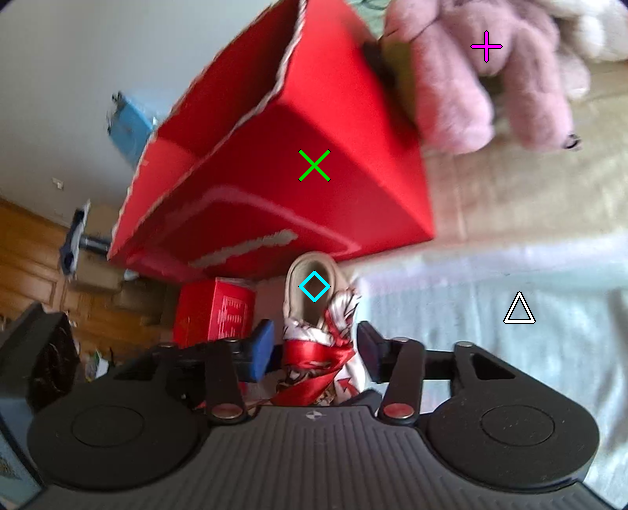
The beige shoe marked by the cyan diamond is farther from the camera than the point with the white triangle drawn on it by 6.6 centimetres.
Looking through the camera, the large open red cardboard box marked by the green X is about 11.5 centimetres away.
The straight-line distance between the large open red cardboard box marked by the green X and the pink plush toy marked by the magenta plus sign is 11.0 centimetres.
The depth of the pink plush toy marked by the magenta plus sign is 10.0 centimetres.
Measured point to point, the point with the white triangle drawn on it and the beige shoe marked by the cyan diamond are 12.5 centimetres apart.
